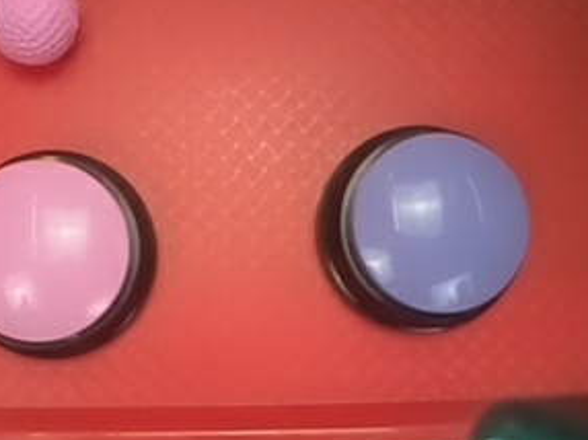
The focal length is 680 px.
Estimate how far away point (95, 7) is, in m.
0.300
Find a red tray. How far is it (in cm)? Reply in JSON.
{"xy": [212, 410], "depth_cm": 28.6}
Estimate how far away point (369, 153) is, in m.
0.277
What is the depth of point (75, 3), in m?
0.287
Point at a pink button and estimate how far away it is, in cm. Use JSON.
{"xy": [48, 258], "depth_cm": 26.3}
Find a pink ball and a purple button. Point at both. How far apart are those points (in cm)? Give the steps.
Pink ball: pixel (29, 13), depth ≈ 27.5 cm
Purple button: pixel (434, 227), depth ≈ 26.5 cm
Offset in the image plane ≈ 18.5 cm
Depth offset = 27.5 - 26.5 = 1.0 cm
Total distance = √(offset in the image plane² + depth offset²) = √(18.5² + 1.0²) = 18.5 cm
